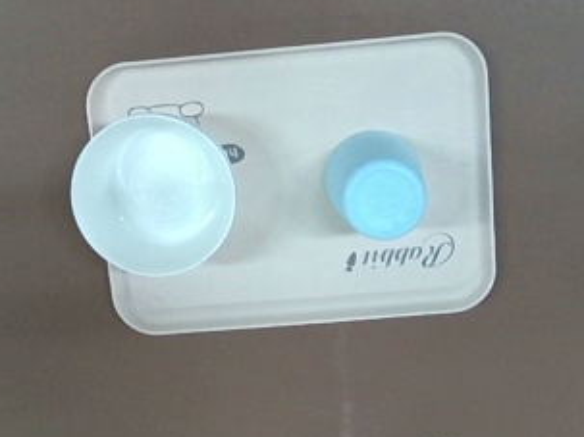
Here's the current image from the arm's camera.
Q1. Guess how far the spot at pixel column 403, row 149 is from the lens. Answer in cm. Number only.
A1. 55.0

Q2. Depth of the spot at pixel column 529, row 403 from the viewer (cm)? Number only.
A2. 63.5

Q3. Could you estimate how far the spot at pixel column 477, row 135 is from the camera (cm)? Number only.
A3. 58.0

Q4. How far into the scene is the spot at pixel column 401, row 314, counting from the camera (cm)? Number only.
A4. 61.5

Q5. please estimate depth for the spot at pixel column 502, row 370
Answer in cm. Number only.
A5. 62.8

Q6. Estimate the camera's range to the spot at pixel column 571, row 414. Answer in cm. Number only.
A6. 63.7

Q7. The spot at pixel column 461, row 297 — depth (cm)? Number only.
A7. 61.1

